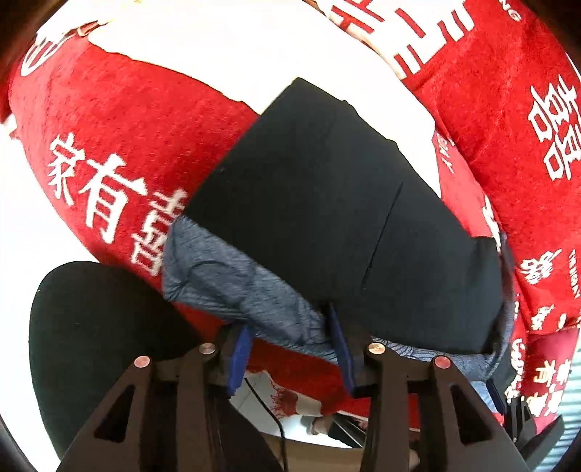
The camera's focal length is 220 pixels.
Between the spot at pixel (210, 306) and the spot at pixel (393, 285), which is further from where the shot was taken?
(a) the spot at pixel (210, 306) (b) the spot at pixel (393, 285)
(b)

How far back is the spot at pixel (378, 296) relative to the spot at pixel (404, 370), as seen by the camera?
(a) 20.3 cm (b) 31.0 cm (c) 8.7 cm (d) 13.2 cm
(c)

At what distance from the camera does the spot at pixel (459, 121) appear?
(a) 17.3 cm (b) 33.9 cm (c) 8.8 cm (d) 66.5 cm
(b)

How far is the spot at pixel (459, 121) from the spot at pixel (334, 271)?
(a) 74.8 cm (b) 34.2 cm (c) 50.6 cm (d) 23.2 cm
(c)

Checking: how far is the spot at pixel (334, 271) from my camera right now?
(a) 22.6 cm (b) 13.7 cm (c) 37.3 cm (d) 8.3 cm
(b)

